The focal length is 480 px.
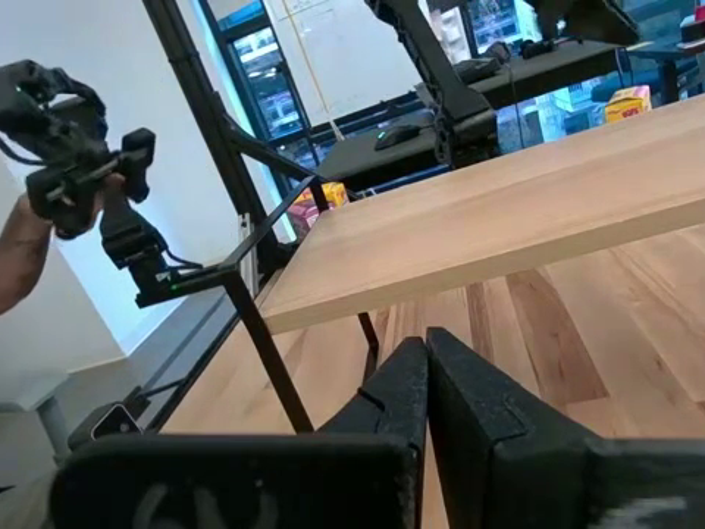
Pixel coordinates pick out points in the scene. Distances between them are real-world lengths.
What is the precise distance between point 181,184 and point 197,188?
93 mm

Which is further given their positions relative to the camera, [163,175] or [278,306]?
[163,175]

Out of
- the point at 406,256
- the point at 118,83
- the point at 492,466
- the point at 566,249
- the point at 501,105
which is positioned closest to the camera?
the point at 492,466

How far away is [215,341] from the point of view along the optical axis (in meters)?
0.65

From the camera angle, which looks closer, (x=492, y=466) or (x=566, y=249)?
(x=492, y=466)

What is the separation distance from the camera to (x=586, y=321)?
39.7 centimetres

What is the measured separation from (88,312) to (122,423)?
7.592 feet

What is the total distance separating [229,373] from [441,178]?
1.079ft

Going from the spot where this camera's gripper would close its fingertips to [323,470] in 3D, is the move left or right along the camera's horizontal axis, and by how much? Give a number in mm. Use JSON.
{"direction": "left", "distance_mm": 19}

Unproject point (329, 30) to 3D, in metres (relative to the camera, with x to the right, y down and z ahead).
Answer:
(-0.119, -1.256, 2.572)

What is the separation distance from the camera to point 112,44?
98.23 inches

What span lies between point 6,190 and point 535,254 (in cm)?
253.4

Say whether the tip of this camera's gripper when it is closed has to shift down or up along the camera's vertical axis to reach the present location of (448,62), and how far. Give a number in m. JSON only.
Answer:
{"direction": "up", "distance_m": 0.311}

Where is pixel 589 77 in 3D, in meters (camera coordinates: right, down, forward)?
(0.528, -0.417, 1.034)

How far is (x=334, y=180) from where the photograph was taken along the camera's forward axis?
1.07 meters

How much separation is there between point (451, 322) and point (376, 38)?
243.5 cm

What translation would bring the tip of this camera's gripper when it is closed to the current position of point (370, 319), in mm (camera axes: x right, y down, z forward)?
(5, 43, 431)

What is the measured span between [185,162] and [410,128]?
194.8 centimetres

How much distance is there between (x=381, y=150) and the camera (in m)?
1.16

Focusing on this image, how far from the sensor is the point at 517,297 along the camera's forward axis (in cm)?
47.0

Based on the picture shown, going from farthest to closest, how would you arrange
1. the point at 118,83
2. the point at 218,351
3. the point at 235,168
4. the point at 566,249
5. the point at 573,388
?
the point at 118,83 > the point at 235,168 > the point at 218,351 > the point at 573,388 > the point at 566,249

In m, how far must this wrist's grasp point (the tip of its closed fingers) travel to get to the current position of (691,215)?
0.15

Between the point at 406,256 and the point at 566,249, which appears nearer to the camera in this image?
the point at 566,249

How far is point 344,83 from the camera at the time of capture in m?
2.69

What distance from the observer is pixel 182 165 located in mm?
2805

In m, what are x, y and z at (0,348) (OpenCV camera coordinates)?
(-1.862, 0.448, 2.617)

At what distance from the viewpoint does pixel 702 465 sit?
34 mm
